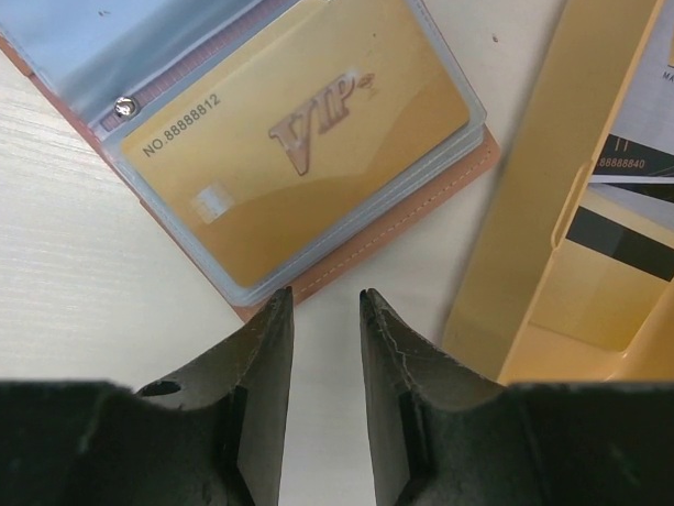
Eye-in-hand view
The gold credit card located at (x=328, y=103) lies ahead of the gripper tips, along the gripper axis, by 33 millimeters.
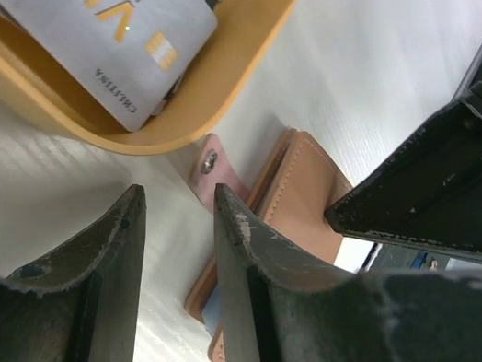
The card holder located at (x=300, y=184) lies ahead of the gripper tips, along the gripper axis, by 18 millimeters.
